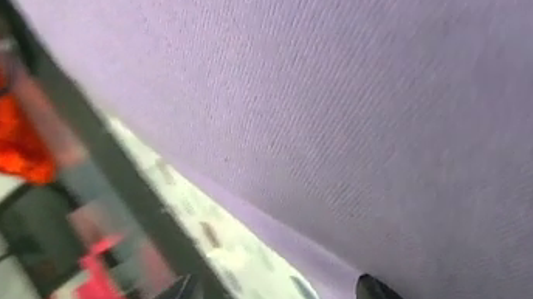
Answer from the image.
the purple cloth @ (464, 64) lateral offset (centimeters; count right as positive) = +2.6
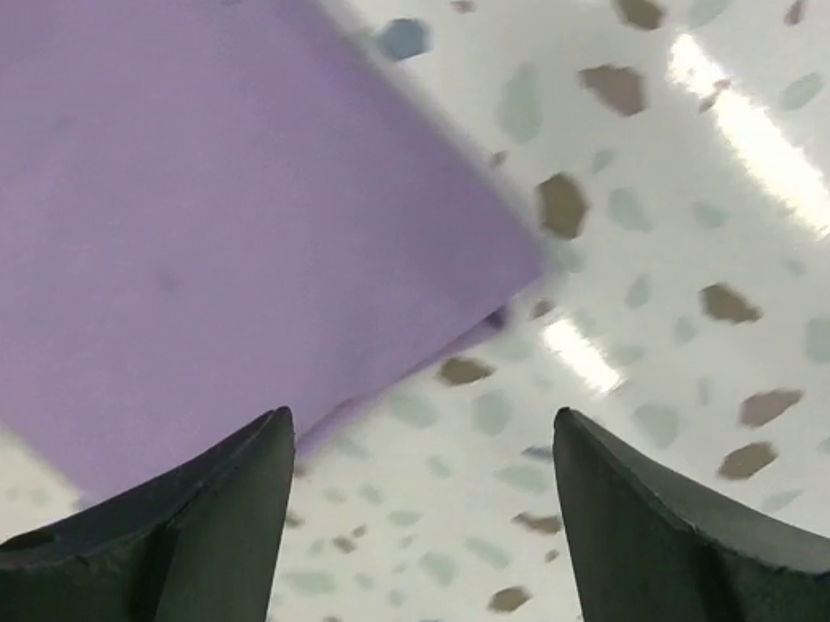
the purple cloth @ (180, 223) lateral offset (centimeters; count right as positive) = -9.2
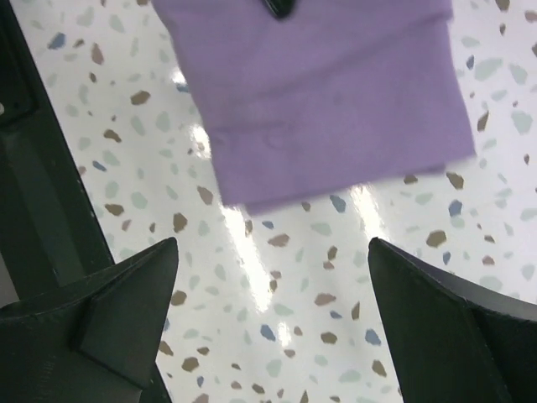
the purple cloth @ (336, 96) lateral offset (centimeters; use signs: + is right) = +5.5
